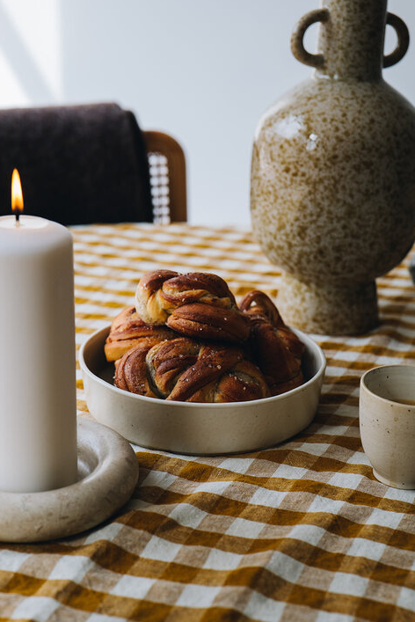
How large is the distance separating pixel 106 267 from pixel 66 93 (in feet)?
7.19

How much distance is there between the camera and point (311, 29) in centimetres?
260

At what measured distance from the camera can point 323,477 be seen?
0.65 metres

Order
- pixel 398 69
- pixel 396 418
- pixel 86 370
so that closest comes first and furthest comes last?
pixel 396 418 → pixel 86 370 → pixel 398 69

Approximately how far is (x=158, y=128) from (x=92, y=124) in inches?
65.1

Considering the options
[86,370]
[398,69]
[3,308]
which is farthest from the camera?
[398,69]

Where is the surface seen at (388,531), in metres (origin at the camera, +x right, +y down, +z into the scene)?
(0.14, 0.17, 0.57)

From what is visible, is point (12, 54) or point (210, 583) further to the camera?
point (12, 54)

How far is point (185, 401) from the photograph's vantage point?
653mm

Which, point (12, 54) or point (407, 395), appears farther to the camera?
point (12, 54)

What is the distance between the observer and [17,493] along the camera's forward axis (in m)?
0.54

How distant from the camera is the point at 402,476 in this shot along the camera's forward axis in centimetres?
62

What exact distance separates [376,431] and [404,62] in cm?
235

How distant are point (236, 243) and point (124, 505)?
0.79 meters

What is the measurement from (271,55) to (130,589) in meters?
2.62

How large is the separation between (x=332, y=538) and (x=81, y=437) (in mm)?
219

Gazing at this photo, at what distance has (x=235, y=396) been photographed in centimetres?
66

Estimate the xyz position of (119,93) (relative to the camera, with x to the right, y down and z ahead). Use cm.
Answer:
(-36, -88, 311)

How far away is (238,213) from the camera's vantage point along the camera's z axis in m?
3.12

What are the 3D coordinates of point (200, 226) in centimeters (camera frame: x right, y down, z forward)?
(-1, -15, 140)

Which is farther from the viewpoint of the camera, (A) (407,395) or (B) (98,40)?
(B) (98,40)

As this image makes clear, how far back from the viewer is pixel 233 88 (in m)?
2.94

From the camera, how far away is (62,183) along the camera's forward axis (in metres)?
1.51
